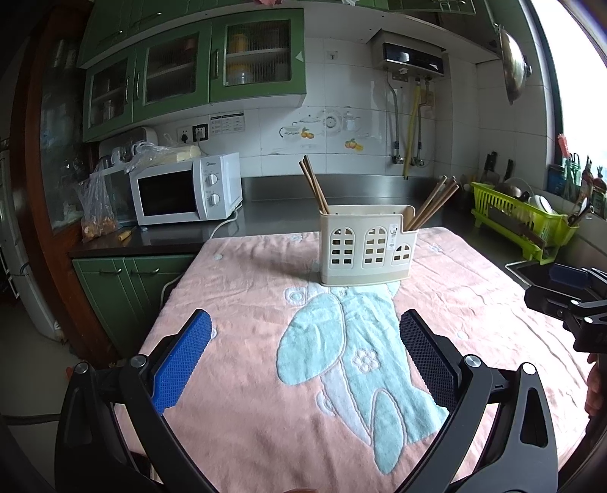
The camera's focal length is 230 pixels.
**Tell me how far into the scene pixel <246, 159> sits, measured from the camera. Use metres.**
1.100 m

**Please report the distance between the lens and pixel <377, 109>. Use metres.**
1.037 m

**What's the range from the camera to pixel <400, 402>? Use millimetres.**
215 mm

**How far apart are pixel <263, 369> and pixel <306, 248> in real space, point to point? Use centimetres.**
36.8 cm

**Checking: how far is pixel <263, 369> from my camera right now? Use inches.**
10.7 in

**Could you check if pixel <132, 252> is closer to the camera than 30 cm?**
nope

